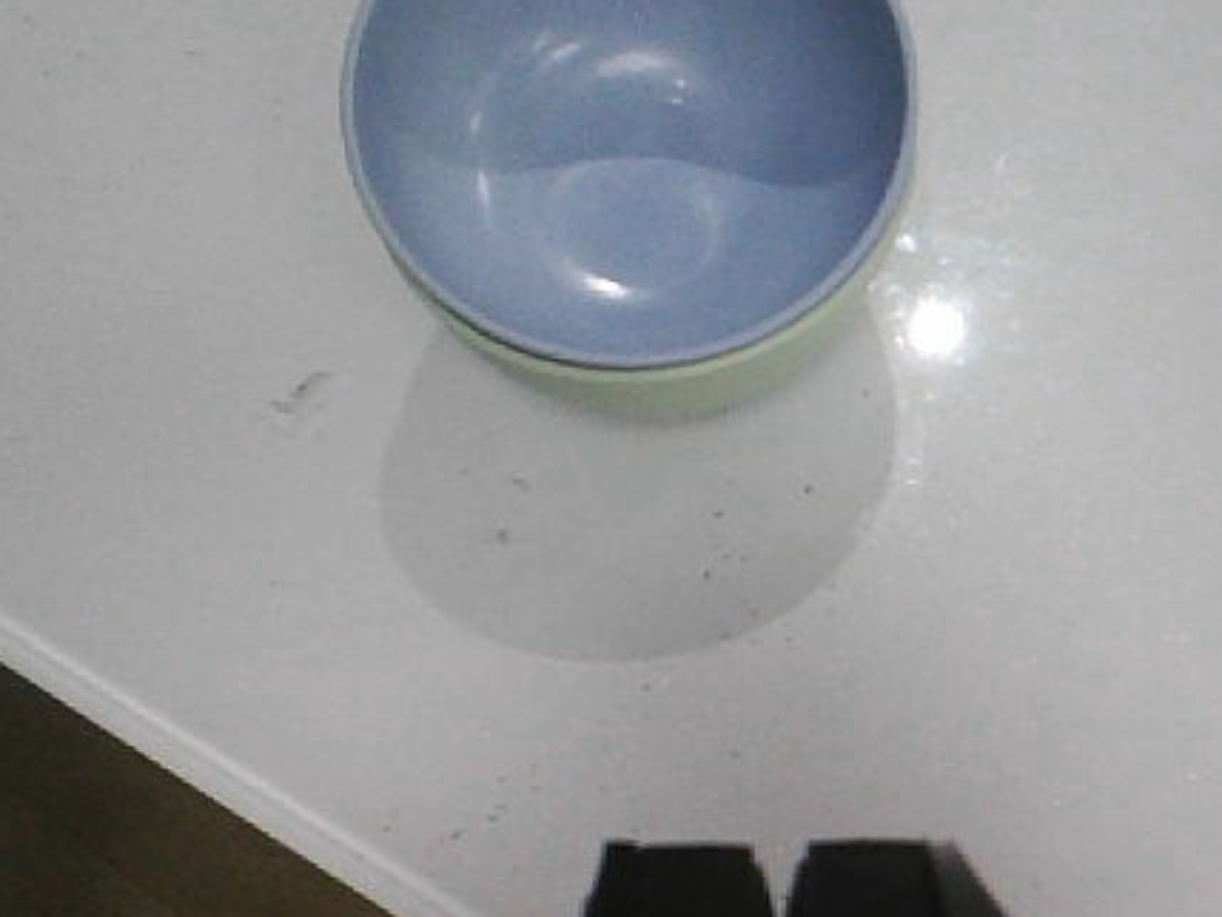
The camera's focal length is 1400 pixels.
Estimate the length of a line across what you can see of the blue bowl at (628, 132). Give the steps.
Actual span ≈ 13.1 cm
Opposite edges: (348, 146), (910, 146)
Apparent span = 910 - 348 = 562 px
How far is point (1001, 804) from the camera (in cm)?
33.7
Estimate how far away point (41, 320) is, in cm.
40.6
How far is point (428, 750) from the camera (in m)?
0.349
